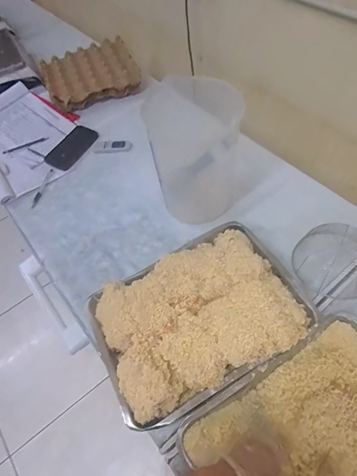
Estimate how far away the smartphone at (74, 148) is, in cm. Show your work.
Opposite edges: (90, 129), (52, 167)
Actual span across the line of sight: about 16.4 cm
Span in pixels = sqrt((90 - 52)^2 + (167 - 129)^2) = 54 px
Focal length: about 320 px
Distance from the camera = focal length * actual span / span in pixels = 320 * 16.4 / 54 = 97.2 cm
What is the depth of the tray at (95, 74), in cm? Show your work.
Opposite edges: (47, 90), (135, 61)
Actual span across the line of sight: about 32.6 cm
Span in pixels = sqrt((135 - 47)^2 + (90 - 61)^2) = 93 px
Distance from the camera = focal length * actual span / span in pixels = 320 * 32.6 / 93 = 112.2 cm
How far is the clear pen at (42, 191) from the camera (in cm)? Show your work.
Opposite edges: (53, 169), (31, 208)
Actual span across the line of sight: about 12.4 cm
Span in pixels = sqrt((53 - 31)^2 + (208 - 169)^2) = 45 px
Distance from the camera = focal length * actual span / span in pixels = 320 * 12.4 / 45 = 88.2 cm
